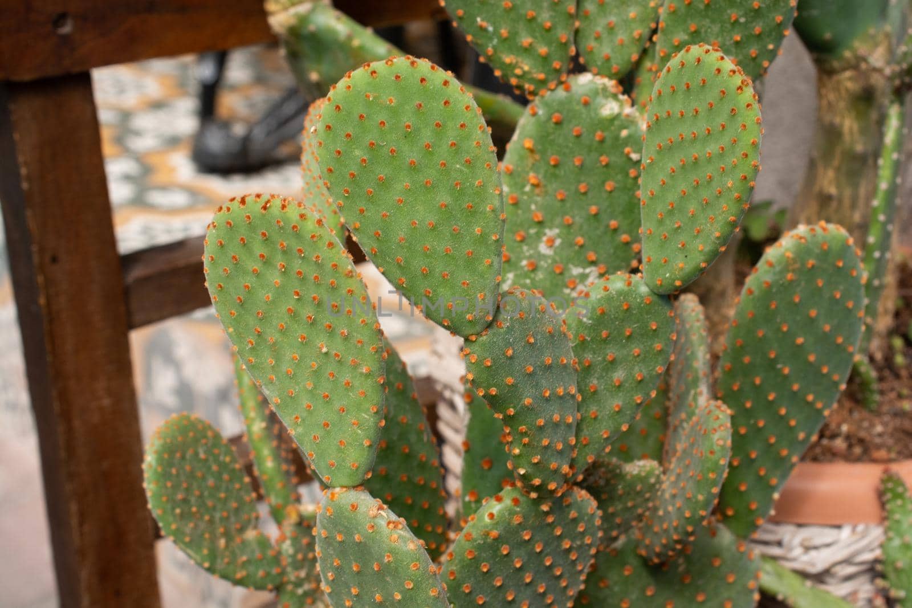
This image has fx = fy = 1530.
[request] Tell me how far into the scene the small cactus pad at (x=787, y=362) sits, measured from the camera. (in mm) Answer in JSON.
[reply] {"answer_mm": 642}
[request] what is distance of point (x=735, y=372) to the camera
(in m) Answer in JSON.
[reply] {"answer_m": 0.649}
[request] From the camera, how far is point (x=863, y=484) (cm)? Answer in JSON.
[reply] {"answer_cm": 70.6}
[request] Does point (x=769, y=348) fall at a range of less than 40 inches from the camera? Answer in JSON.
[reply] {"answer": true}
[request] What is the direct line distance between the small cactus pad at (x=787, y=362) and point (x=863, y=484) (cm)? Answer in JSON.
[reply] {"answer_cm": 10.0}
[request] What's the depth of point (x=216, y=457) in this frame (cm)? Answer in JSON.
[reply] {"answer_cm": 62.7}
